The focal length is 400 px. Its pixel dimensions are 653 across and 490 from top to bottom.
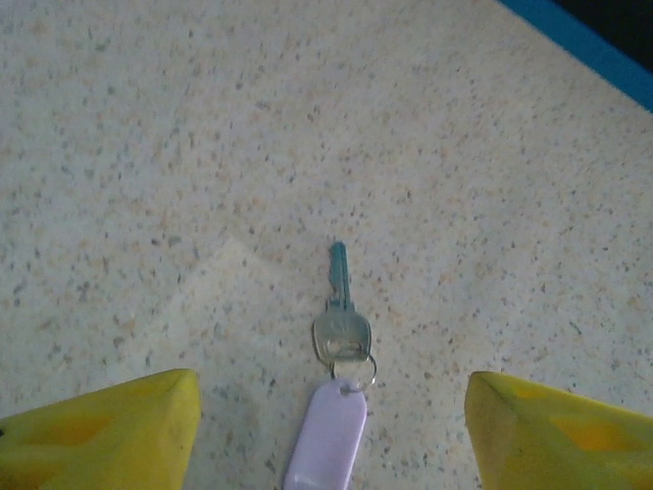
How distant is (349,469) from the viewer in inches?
5.69

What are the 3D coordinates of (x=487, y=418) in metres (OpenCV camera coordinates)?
(0.033, 0.036, 0.082)

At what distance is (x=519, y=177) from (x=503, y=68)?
87 millimetres

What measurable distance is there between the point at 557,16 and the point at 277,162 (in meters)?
0.28

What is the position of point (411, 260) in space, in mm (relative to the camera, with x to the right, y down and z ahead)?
(40, 8, 187)

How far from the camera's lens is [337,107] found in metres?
0.21

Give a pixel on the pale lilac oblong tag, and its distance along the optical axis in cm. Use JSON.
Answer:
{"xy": [329, 435], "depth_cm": 14.7}

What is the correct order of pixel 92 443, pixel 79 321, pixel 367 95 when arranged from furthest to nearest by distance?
pixel 367 95
pixel 79 321
pixel 92 443

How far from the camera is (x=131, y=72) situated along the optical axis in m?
0.19

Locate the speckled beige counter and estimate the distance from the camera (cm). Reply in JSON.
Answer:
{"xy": [154, 123], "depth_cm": 18.1}

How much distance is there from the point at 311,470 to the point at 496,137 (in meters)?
0.20

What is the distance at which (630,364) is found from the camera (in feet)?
0.64

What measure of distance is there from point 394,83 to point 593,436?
0.21 m

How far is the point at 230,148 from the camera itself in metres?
0.19

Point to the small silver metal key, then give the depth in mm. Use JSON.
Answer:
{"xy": [339, 317], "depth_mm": 165}

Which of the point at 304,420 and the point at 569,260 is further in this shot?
the point at 569,260

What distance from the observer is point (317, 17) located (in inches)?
9.33

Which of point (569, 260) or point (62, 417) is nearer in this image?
point (62, 417)

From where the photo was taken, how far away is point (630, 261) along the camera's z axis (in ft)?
0.73

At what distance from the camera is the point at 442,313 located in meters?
0.18
